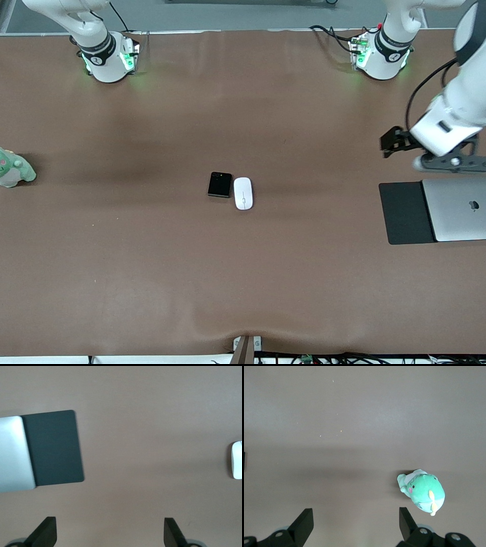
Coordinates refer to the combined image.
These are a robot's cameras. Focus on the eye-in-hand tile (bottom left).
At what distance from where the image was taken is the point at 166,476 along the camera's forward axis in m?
0.540

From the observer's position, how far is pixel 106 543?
578 millimetres

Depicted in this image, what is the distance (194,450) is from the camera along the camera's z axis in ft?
1.731

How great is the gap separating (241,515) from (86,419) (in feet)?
1.824

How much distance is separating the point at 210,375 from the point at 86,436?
37.6 centimetres

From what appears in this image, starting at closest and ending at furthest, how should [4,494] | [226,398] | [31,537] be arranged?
[31,537], [226,398], [4,494]

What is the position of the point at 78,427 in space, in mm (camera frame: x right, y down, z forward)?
(-118, -80, 512)

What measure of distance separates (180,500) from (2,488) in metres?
0.529

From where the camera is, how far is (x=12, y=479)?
1.735 ft

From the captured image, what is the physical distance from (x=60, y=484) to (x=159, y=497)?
0.299m

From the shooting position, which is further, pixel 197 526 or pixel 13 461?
pixel 197 526

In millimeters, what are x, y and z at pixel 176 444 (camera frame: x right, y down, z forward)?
(159, -34, 524)

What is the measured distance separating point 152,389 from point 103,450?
8.43 inches

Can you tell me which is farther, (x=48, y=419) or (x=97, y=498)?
(x=97, y=498)

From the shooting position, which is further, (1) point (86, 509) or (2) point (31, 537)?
(1) point (86, 509)

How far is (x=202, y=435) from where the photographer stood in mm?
520

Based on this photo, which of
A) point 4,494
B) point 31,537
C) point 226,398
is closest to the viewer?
point 31,537

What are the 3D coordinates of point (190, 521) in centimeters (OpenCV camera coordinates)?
(21.7, 20.4, 56.6)

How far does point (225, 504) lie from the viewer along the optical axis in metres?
0.558

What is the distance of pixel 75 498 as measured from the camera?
549mm

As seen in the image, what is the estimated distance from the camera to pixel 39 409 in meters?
0.503

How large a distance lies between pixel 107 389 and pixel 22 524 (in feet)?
1.578

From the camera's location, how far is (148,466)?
0.534 metres
